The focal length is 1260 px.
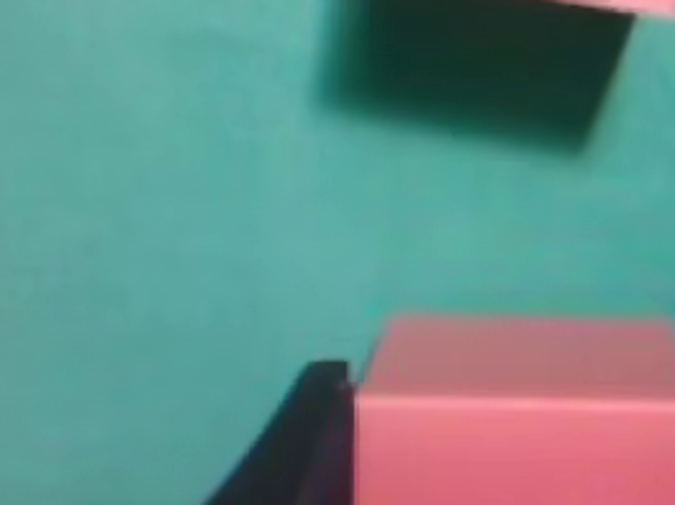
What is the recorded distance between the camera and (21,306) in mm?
149

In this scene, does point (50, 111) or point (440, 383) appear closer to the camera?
point (440, 383)

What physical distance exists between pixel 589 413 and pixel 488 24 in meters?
0.048

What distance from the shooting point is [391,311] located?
0.145 meters

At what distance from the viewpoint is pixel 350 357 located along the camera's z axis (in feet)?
0.483

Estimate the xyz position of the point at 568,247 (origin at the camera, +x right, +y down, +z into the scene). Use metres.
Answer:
(0.026, 0.000, 0.142)

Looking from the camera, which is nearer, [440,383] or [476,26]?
[440,383]

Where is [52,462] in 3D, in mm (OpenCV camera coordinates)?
(-31, 23, 153)

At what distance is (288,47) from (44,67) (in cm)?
2.6

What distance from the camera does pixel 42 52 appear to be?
0.142 m

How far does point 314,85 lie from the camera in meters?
0.140

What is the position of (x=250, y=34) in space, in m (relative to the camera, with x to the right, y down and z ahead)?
(-0.010, -0.024, 0.139)

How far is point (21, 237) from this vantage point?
0.484 ft

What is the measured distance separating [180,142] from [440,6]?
0.032 metres

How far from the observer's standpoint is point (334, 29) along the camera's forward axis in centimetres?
13.8

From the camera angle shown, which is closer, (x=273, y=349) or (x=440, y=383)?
(x=440, y=383)

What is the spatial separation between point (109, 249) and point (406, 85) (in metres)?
0.038

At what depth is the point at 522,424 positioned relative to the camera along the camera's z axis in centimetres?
11.0

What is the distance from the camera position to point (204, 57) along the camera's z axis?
0.141 meters

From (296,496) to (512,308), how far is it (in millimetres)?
54
